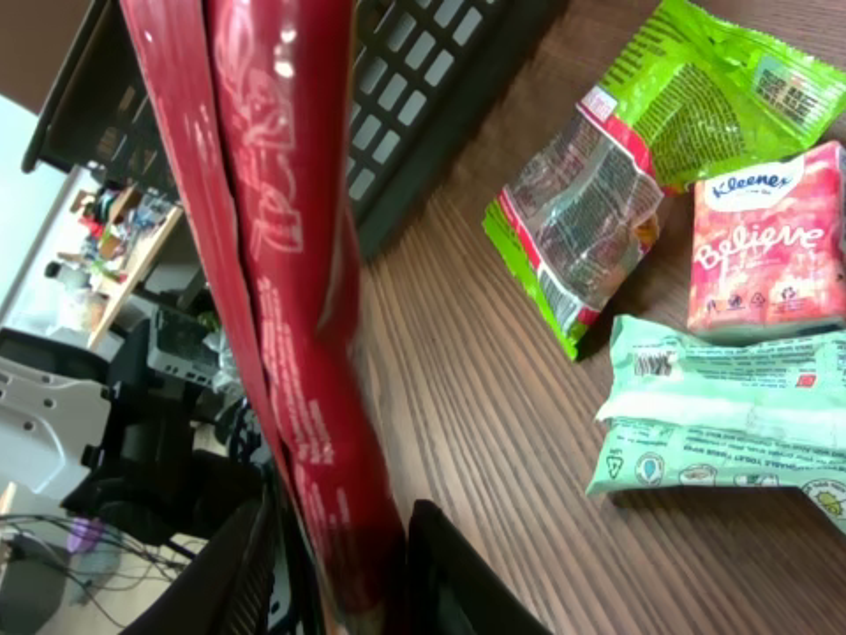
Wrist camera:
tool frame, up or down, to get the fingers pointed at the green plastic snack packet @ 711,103 Go up.
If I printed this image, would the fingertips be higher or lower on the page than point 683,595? In the image, the fingertips appear higher than point 683,595.
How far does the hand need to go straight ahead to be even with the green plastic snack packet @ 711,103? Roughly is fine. It's 19 centimeters.
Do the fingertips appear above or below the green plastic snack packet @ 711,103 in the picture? The fingertips appear below the green plastic snack packet @ 711,103 in the picture.
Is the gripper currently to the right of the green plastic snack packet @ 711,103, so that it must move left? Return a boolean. False
